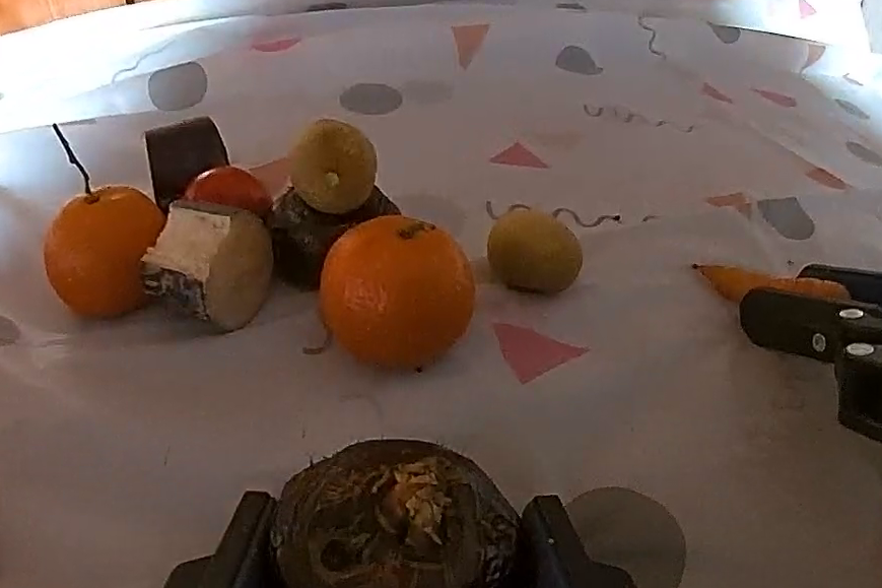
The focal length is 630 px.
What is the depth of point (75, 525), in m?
0.12
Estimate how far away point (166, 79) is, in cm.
28.7
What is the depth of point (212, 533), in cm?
12.2
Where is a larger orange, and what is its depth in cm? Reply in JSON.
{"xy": [397, 290], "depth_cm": 14.5}
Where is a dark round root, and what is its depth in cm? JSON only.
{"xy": [395, 552], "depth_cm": 9.7}
